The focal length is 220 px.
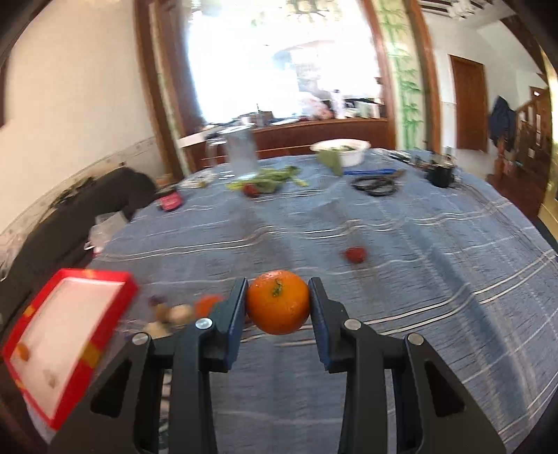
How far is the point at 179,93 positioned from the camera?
3.569 ft

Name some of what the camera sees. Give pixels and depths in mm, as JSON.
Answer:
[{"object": "orange", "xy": [278, 302], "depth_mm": 99}]

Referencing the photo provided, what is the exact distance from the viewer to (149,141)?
140.7 cm

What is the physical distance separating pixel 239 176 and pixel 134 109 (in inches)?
58.05

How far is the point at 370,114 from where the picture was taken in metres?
0.789

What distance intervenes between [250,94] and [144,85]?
2.619 feet

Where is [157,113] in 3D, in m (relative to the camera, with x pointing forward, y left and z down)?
(1.190, 0.848, -0.831)

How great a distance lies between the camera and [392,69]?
0.711 meters

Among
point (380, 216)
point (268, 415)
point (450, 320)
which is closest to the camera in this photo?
point (268, 415)

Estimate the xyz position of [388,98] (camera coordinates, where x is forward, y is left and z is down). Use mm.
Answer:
(741, -511, -601)

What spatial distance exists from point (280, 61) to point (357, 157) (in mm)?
867

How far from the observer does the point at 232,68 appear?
1.022 meters

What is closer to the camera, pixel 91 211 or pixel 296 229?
pixel 296 229

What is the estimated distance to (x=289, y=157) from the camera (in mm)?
640

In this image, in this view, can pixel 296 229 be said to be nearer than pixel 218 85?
Yes

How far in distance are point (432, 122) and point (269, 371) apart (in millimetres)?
1145

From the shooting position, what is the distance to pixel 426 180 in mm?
375

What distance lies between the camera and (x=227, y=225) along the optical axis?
0.359 meters
